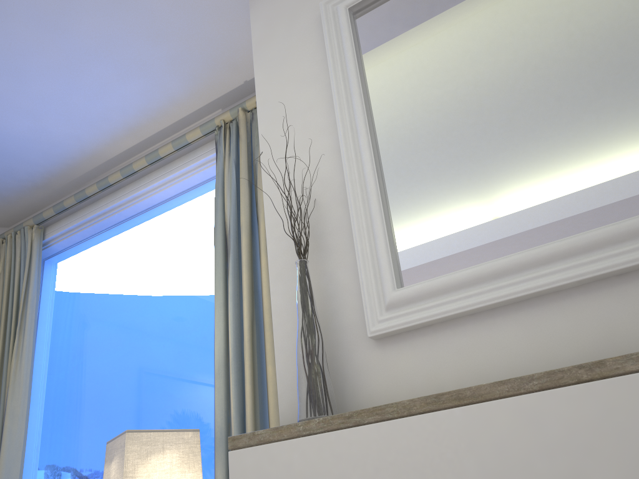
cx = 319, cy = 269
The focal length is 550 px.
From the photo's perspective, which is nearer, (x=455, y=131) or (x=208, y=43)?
(x=455, y=131)

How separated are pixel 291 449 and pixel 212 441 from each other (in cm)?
91

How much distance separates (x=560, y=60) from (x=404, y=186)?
0.39 metres

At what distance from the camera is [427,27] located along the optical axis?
50.7 inches

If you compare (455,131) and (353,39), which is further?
(353,39)

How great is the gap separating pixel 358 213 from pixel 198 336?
105 cm

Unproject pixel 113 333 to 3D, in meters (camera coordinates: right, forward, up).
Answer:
(-0.86, 2.30, -0.27)

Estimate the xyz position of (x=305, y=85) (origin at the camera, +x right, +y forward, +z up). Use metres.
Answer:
(-0.04, 1.46, 0.48)

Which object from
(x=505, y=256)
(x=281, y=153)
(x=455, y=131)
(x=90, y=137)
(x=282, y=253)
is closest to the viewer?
(x=505, y=256)

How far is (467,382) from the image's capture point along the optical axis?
3.29 feet

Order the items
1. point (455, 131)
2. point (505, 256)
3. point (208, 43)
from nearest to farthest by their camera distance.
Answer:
point (505, 256) < point (455, 131) < point (208, 43)

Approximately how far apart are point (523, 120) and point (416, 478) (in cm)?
71

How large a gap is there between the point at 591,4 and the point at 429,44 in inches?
13.3

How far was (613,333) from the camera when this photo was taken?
2.96 feet

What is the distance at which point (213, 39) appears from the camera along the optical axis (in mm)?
1908

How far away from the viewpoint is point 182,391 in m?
2.00

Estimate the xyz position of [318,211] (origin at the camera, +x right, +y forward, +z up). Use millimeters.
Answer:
(-2, 1307, 137)

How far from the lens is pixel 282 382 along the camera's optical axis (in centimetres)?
122

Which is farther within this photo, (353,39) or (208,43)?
(208,43)

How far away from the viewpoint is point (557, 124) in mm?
1049

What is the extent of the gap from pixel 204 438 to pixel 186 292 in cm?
57

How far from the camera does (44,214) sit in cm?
256

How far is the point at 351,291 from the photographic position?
1192 mm
